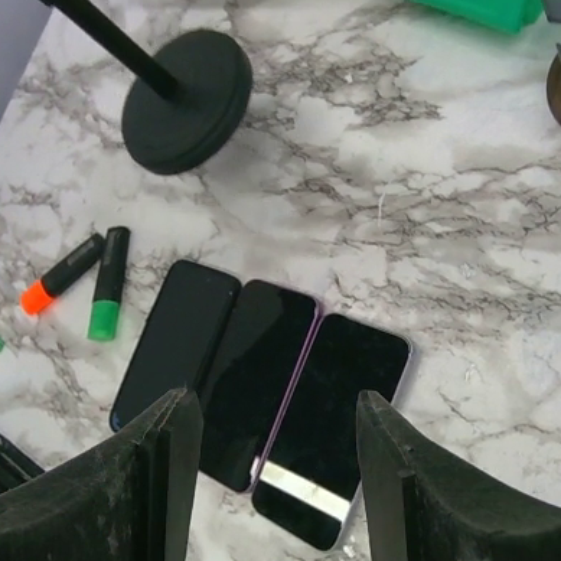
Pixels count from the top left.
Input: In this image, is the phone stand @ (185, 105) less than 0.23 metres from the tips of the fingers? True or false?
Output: False
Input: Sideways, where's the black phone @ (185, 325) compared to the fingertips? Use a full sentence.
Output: In the left-right direction, the black phone @ (185, 325) is displaced from the claw by 0.081 metres left.
